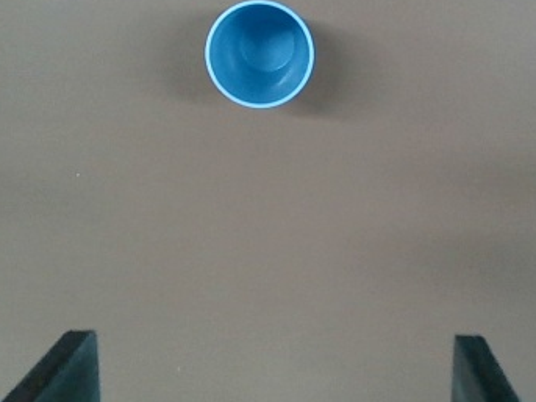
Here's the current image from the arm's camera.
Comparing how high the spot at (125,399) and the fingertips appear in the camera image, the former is lower.
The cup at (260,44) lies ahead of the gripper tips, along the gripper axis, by 0.392 meters.
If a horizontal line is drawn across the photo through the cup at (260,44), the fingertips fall below it.
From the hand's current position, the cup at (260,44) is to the left.
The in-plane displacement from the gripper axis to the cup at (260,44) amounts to 0.040 meters left and 0.091 meters up.
